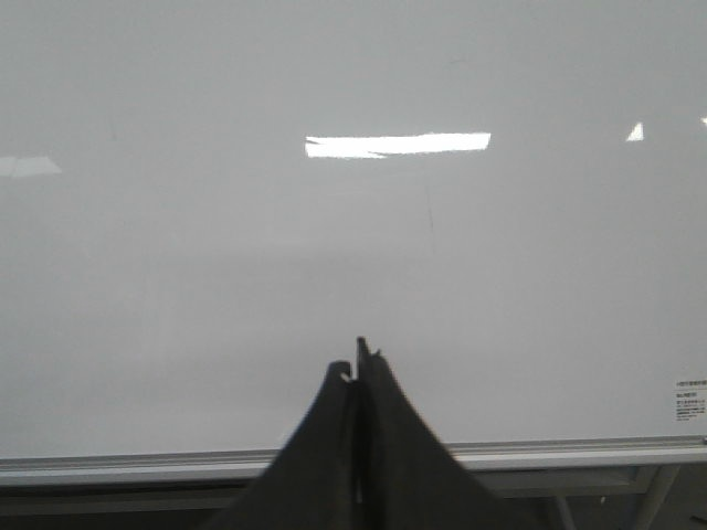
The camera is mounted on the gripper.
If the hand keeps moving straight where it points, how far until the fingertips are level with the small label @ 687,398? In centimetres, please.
20.9
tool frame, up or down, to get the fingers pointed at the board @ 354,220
down
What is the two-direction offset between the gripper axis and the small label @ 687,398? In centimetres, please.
21.8 to the right and 14.6 down
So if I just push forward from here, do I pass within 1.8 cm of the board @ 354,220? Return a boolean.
False
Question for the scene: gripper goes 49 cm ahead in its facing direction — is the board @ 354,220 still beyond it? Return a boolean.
False
